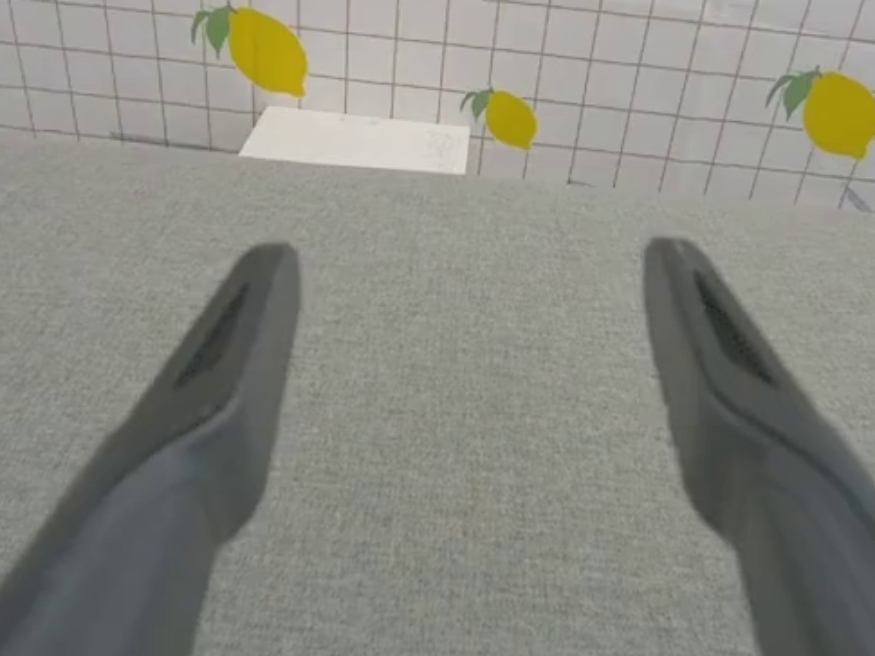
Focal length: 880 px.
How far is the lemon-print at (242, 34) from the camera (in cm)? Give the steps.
Real size ≈ 12.0 cm
Edges: (209, 9), (304, 81)
Size in pixels = √((304 − 209)² + (81 − 9)²) = 119 px
Depth = focal length × real size ÷ size in pixels = 880 × 12.0 ÷ 119 = 88.7 cm
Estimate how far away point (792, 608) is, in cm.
7.3
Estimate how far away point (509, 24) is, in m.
0.882
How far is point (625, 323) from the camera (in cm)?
31.7
